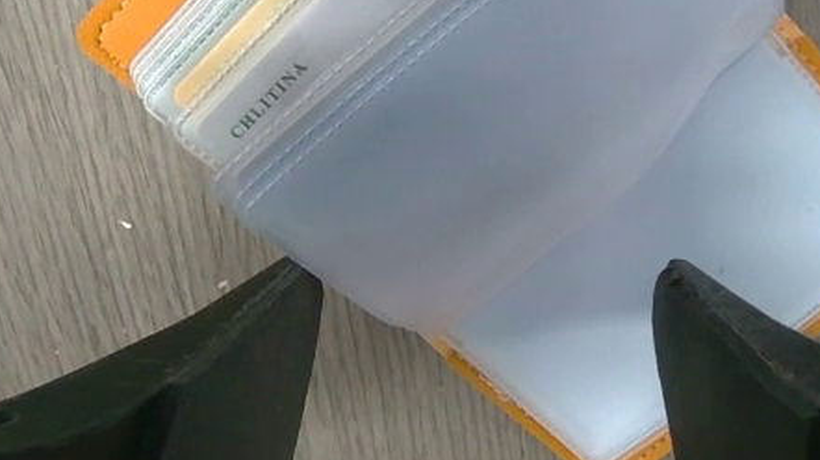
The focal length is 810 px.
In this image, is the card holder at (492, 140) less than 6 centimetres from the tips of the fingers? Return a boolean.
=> True
